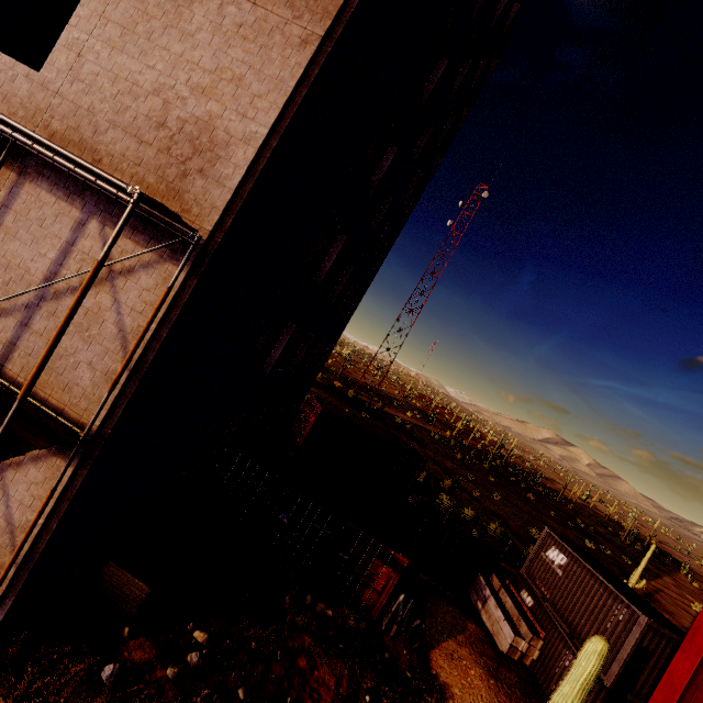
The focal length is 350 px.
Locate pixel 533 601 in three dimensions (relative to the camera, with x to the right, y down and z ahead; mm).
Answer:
(8323, 11442, 16094)

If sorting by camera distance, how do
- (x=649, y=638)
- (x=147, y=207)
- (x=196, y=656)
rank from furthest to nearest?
(x=649, y=638) > (x=196, y=656) > (x=147, y=207)

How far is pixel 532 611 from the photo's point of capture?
15828 mm

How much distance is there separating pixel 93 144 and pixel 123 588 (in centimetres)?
935

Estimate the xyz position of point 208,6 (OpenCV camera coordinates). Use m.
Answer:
(-2.63, -6.34, 6.45)

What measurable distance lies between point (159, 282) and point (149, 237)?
850 mm

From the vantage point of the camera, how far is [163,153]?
6.39 meters

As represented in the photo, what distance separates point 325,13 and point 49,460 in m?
9.38

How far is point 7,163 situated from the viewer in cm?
663

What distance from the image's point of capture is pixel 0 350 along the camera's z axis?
646cm

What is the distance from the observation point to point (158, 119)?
6.43 meters

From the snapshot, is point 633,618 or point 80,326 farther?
point 633,618

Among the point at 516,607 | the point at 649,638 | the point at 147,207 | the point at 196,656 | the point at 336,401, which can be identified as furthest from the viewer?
the point at 336,401

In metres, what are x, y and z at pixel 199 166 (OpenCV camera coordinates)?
(-2.74, -3.33, 6.32)

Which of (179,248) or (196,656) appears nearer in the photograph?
(179,248)

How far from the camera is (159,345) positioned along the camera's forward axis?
21.0ft

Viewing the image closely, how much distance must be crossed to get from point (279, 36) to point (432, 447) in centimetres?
7705

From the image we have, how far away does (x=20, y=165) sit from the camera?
6.61 m

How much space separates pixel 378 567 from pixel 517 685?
6657 mm

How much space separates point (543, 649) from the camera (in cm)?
1414

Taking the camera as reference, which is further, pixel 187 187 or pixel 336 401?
pixel 336 401

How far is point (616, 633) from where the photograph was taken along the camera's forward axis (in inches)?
476

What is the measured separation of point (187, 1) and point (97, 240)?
4708mm
